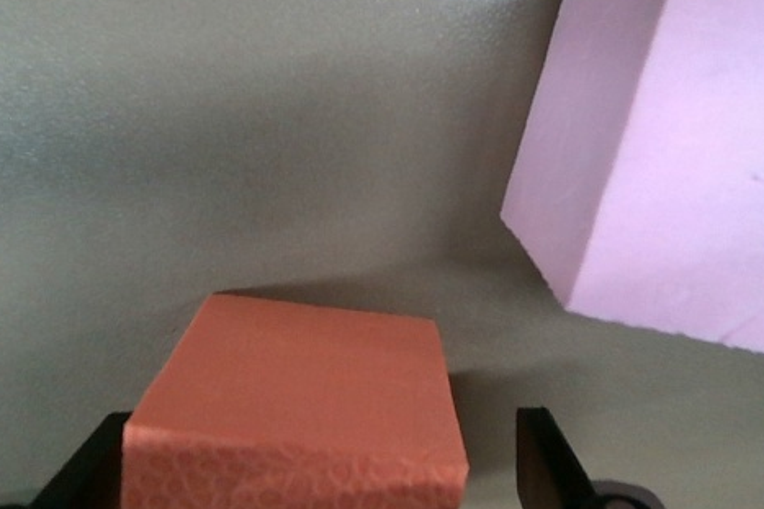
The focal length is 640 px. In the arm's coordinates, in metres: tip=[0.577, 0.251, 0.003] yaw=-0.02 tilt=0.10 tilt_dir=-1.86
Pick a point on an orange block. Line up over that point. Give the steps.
Orange block: pixel (290, 405)
Spot straight below the gripper: (334, 400)
Offset right in the picture ≈ -0.005 m
Offset up in the picture ≈ 0.028 m
Picture right, in the arm's axes = (cos(yaw), sin(yaw)) = (cos(-0.02), sin(-0.02)) = (1.000, -0.020)
Picture up, in the arm's axes = (-sin(yaw), cos(yaw)) = (0.020, 1.000)
Move = offset right * picture right + offset up * picture up = -0.005 * (1.000, -0.020) + 0.028 * (0.020, 1.000) = (-0.004, 0.028) m
Goal = tip + move = (0.577, 0.251) + (-0.004, 0.028) = (0.573, 0.279) m
Length of the move = sqrt((-0.004)^2 + 0.028^2) = 0.028 m
Already lined up (within 0.02 m)? 0.028 >= 0.02, so no
